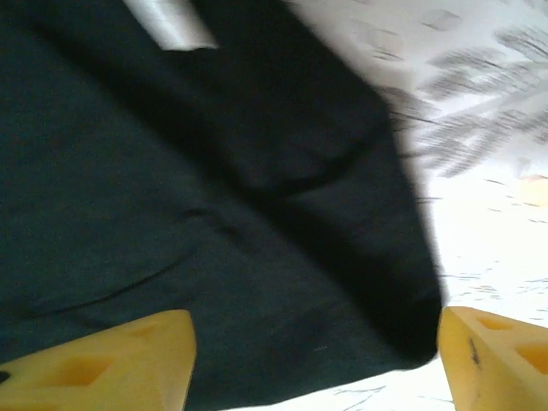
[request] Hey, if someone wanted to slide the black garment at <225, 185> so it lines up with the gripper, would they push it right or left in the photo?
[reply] right
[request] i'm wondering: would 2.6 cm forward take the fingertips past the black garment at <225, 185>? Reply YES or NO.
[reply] NO
